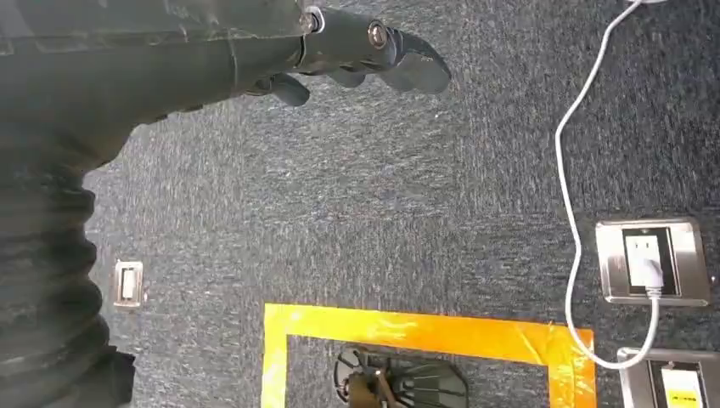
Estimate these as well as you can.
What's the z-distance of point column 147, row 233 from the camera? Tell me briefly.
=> Relative to the camera, point column 147, row 233 sits at a depth of 95.1 cm.
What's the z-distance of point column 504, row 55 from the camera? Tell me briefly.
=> Relative to the camera, point column 504, row 55 sits at a depth of 60.2 cm.
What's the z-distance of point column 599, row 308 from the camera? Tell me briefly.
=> Relative to the camera, point column 599, row 308 sits at a depth of 51.1 cm.
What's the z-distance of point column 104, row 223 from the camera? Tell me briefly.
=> Relative to the camera, point column 104, row 223 sits at a depth of 103.3 cm.
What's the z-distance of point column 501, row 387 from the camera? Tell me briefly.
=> Relative to the camera, point column 501, row 387 sits at a depth of 55.1 cm.
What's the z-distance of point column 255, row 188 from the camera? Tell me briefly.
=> Relative to the camera, point column 255, row 188 sits at a depth of 79.9 cm.
